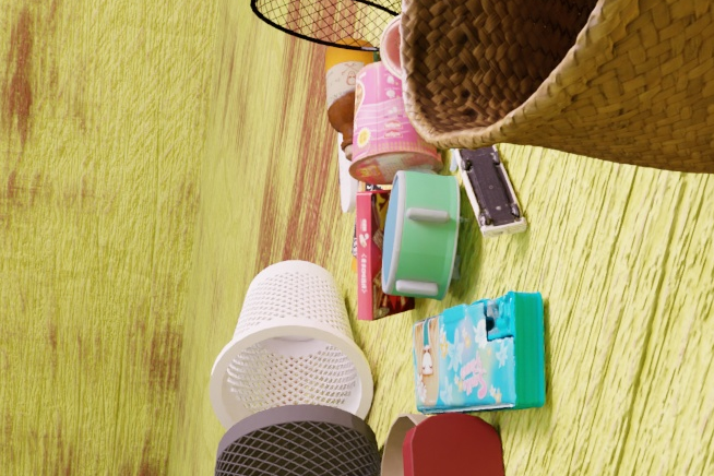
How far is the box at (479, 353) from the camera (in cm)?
87.7
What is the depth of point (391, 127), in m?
0.996
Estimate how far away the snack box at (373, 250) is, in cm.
105.7
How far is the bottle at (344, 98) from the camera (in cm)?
126.8
